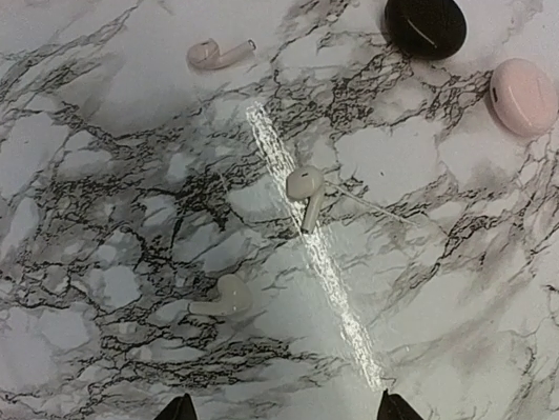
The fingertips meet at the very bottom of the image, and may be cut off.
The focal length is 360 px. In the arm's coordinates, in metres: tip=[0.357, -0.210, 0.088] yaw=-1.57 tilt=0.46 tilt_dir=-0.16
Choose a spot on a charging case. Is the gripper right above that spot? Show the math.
Charging case: at (523, 96)
Where the gripper would land: (275, 341)
Gap right in the image ≈ 0.143 m
Gap up in the image ≈ 0.129 m
Image right, in the arm's axes = (cos(yaw), sin(yaw)) = (cos(-1.57), sin(-1.57)) = (0.001, -1.000)
Image up, in the arm's axes = (-sin(yaw), cos(yaw)) = (1.000, 0.001)
Move = gap right * image right + gap up * image up = 0.143 * (0.001, -1.000) + 0.129 * (1.000, 0.001) = (0.129, -0.143) m
New position = tip + move = (0.357, -0.210) + (0.129, -0.143) = (0.486, -0.353) m
Distance to move = sqrt(0.129^2 + (-0.143)^2) = 0.193 m
Lined up (within 0.02 m)? 0.193 >= 0.02, so no
